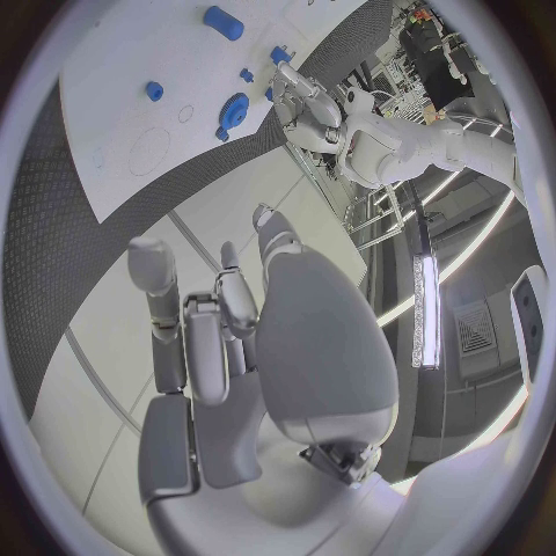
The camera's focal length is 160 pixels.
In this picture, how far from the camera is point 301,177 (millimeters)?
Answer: 1326 millimeters
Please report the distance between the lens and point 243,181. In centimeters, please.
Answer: 103.4 centimeters
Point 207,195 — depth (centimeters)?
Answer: 88.5 centimeters
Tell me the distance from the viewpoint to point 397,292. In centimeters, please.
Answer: 215.3 centimeters
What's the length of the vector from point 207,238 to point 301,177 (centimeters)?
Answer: 97.3 centimeters
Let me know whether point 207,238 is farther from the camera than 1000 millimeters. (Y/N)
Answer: N
